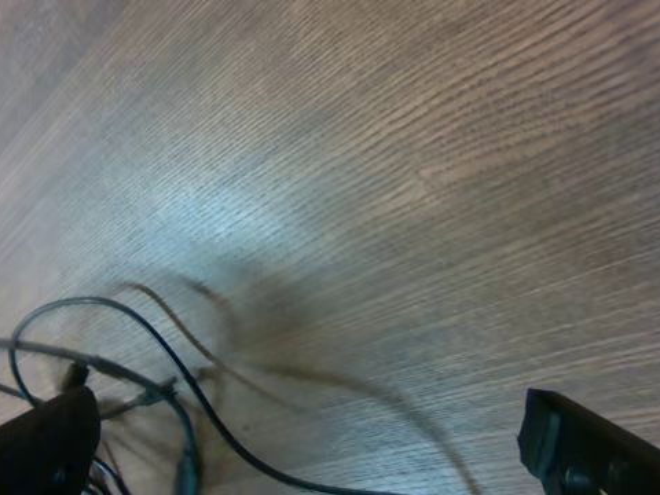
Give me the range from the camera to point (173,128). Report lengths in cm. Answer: It's about 21 cm away.
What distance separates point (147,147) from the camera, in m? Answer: 0.22 m from the camera.
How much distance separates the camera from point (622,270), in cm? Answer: I'd say 15 cm.
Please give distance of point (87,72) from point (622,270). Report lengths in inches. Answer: Roughly 10 in in a straight line.
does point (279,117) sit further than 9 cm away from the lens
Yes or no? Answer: Yes.
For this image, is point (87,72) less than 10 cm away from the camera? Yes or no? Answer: No.
